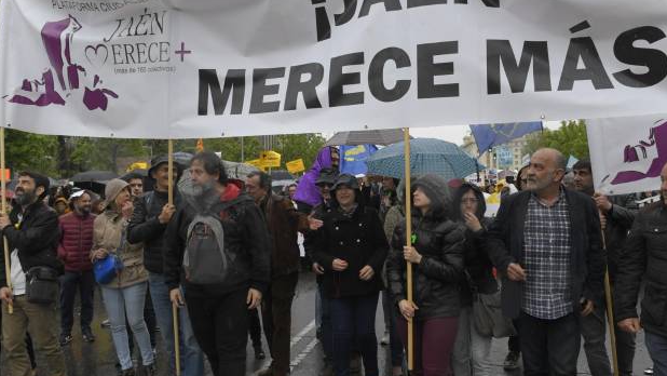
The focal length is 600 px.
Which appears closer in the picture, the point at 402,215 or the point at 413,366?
the point at 413,366

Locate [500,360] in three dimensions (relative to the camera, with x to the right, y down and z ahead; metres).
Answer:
(1.78, 1.84, 6.25)

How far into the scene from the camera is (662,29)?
3.78 m

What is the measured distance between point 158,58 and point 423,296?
2.90 m

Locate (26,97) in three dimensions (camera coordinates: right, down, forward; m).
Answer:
(-2.59, -0.76, 5.17)

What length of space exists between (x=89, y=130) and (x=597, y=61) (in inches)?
158

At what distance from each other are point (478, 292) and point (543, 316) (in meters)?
0.57

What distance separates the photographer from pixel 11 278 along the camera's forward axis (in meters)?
5.26

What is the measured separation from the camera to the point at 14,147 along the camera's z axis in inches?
1078

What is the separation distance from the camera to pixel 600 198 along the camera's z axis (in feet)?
15.4

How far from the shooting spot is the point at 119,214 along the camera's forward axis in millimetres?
6122

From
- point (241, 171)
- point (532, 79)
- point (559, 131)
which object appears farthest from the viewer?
point (559, 131)

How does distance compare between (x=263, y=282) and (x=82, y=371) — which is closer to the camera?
(x=263, y=282)

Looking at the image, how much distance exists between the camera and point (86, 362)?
666 cm

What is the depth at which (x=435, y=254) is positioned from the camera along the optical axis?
4212mm

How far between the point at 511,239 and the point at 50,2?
430 cm

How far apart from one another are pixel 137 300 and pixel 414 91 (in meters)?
3.37

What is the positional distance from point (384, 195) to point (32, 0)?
4808 mm

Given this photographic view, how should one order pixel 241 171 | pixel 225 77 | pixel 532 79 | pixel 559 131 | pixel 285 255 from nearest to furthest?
pixel 532 79 → pixel 225 77 → pixel 285 255 → pixel 241 171 → pixel 559 131

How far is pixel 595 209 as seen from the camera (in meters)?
4.00

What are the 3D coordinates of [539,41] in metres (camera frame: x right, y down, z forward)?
(1.40, -1.00, 4.03)

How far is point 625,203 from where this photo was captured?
13.0 meters

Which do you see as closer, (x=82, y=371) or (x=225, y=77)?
(x=225, y=77)
